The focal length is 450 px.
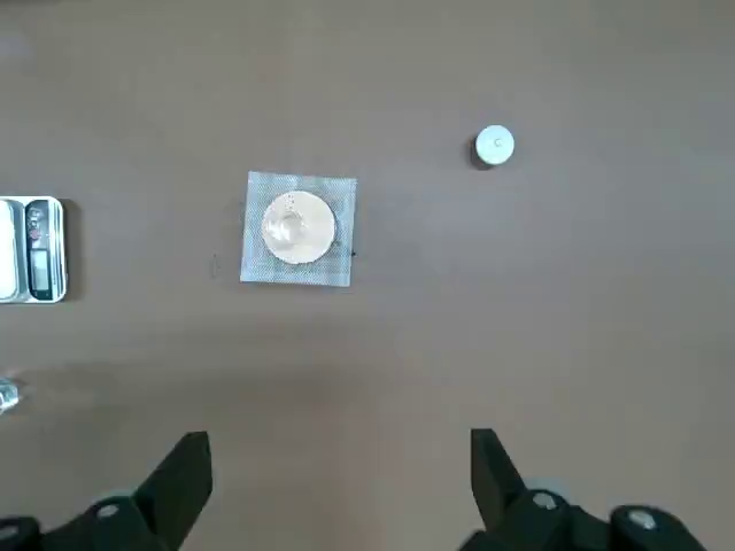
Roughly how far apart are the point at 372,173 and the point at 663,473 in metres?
0.62

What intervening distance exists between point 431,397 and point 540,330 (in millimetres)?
188

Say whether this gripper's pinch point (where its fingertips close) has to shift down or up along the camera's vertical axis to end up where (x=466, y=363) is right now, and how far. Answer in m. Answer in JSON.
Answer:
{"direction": "down", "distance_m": 0.071}

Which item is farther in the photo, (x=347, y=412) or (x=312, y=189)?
(x=347, y=412)

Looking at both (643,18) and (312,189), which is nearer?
(312,189)

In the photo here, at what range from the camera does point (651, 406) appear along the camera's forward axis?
25.79 inches

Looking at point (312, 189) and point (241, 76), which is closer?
point (312, 189)

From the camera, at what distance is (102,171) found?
63.4cm

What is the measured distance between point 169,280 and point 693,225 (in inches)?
30.19

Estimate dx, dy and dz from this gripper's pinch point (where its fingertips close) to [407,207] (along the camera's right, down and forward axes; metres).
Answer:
(0.063, -0.156, 0.485)

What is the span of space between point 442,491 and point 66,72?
0.82m

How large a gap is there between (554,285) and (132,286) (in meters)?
0.61

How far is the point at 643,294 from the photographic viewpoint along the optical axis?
2.125 ft

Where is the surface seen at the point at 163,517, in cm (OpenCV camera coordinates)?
(-5.1, 6.0, 10.9)

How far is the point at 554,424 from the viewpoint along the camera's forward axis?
65.6cm

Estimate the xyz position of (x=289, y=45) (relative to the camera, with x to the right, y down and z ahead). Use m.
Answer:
(-0.112, -0.331, 0.629)

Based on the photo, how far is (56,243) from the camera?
61.8 cm

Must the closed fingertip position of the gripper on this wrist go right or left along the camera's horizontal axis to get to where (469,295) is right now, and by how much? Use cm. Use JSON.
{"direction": "right", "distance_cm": 15.4}

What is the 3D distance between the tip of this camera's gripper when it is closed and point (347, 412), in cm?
51.9

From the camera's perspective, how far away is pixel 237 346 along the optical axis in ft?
2.12

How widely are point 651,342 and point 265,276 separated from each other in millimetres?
562

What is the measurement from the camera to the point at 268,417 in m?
0.65

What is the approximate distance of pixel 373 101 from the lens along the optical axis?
2.078 ft

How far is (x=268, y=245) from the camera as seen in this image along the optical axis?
1.668ft

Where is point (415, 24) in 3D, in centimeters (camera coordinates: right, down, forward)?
(6.6, -36.0, 62.9)
